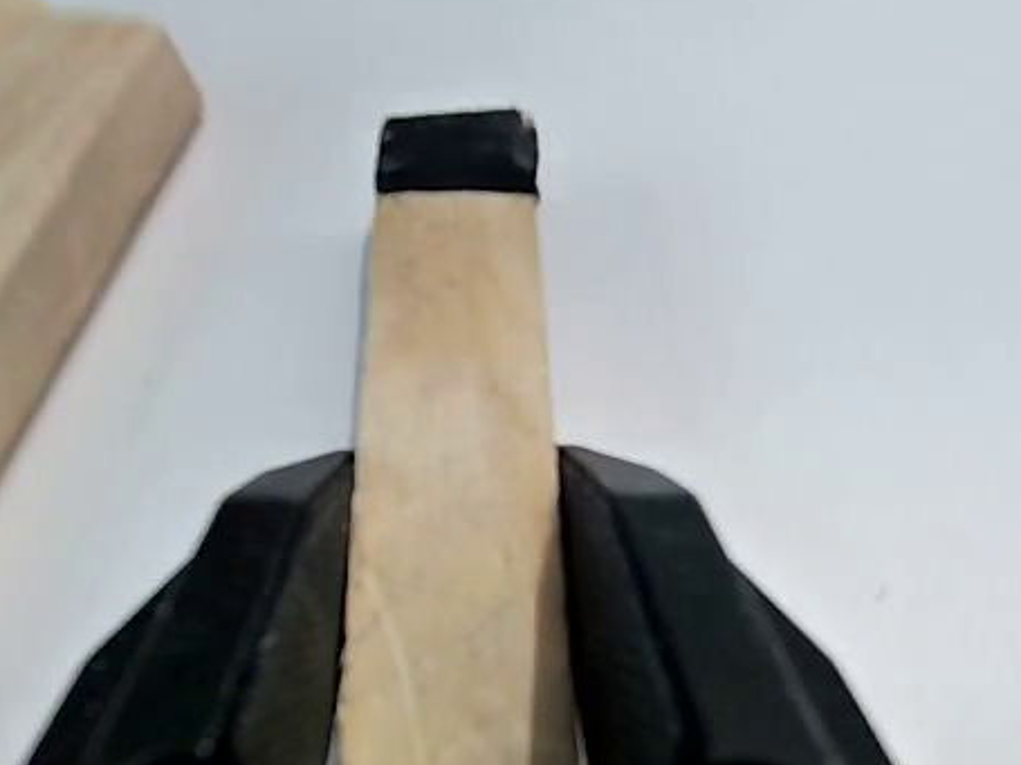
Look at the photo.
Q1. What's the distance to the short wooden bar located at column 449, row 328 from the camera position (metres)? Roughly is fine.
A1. Approximately 0.10 m

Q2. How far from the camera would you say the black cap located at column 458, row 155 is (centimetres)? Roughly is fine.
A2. Approximately 12 cm

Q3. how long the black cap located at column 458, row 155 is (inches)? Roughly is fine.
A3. Approximately 1 in

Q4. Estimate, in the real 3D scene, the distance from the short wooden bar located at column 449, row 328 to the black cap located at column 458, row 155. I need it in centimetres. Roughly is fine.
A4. Approximately 4 cm

